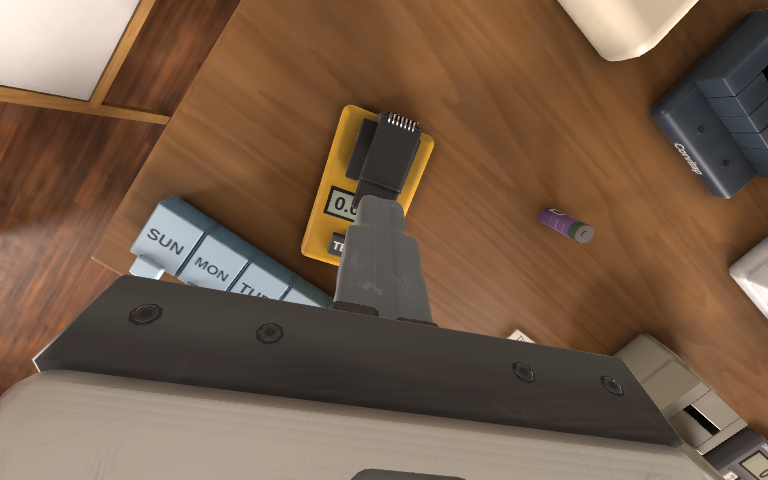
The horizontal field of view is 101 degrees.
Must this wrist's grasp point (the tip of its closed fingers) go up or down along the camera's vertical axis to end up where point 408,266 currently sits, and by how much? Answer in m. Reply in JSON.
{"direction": "down", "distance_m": 0.020}

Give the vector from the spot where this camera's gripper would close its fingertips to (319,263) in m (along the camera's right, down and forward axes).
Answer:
(-0.053, 0.032, 0.124)

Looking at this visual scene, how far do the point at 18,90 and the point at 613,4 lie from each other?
2.760 feet

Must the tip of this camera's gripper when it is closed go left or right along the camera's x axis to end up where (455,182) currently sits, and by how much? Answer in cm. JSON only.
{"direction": "right", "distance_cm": 6.1}

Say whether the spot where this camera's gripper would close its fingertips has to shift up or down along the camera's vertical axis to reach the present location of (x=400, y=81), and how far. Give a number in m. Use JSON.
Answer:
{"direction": "up", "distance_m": 0.103}

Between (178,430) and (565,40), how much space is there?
0.30 m

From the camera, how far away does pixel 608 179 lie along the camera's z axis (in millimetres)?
269

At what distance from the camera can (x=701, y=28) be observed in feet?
0.77

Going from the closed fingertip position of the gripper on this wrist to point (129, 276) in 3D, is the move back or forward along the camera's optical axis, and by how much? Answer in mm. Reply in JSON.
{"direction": "back", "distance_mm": 92}

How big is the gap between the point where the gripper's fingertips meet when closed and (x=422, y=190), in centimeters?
11.7

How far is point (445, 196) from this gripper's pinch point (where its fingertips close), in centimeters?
12.6

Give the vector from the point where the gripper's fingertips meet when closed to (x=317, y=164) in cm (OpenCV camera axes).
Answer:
(-4.9, -4.7, 9.5)

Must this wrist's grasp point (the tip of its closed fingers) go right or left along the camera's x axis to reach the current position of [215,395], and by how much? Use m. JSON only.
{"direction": "left", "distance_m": 0.022}

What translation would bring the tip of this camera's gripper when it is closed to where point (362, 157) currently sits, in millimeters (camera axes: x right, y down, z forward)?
(-11, -43, 57)

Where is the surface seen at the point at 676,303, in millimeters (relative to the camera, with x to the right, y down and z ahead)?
(295, 64, 321)

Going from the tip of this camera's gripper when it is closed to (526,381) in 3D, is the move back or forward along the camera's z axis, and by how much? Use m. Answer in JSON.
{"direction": "back", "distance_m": 0.089}

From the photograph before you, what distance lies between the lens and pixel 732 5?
0.23 meters

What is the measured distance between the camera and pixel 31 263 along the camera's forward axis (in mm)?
1016

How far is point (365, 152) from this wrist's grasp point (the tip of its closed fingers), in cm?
7.3

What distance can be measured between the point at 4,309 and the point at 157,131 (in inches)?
33.00
